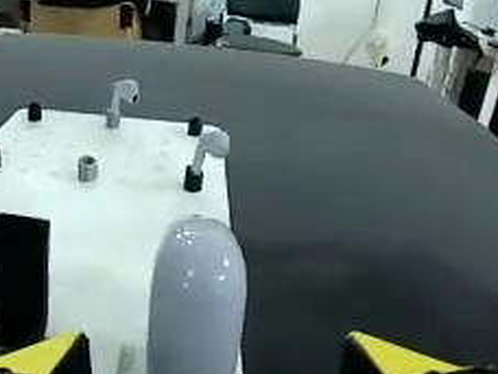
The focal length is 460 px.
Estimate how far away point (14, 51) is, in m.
0.546
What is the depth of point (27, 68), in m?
0.471
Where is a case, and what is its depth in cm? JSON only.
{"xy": [197, 309], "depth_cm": 9.9}
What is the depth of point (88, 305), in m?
0.168
